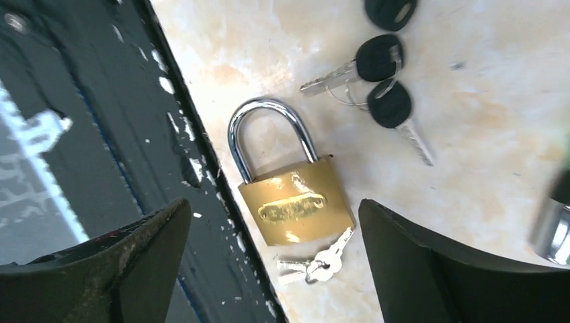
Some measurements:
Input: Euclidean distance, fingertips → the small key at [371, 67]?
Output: 9.6 centimeters
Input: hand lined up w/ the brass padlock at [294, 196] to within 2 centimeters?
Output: nope
